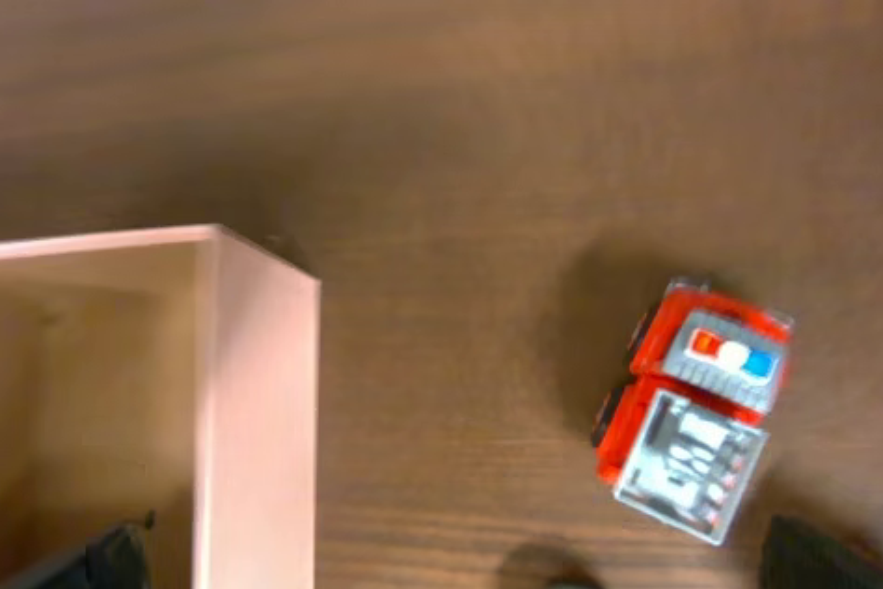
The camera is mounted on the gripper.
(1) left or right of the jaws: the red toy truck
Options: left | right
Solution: right
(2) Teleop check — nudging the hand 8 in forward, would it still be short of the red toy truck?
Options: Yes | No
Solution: No
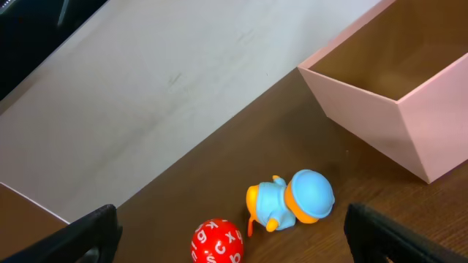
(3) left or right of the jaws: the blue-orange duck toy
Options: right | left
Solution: right
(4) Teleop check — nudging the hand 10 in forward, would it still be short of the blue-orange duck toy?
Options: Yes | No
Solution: No
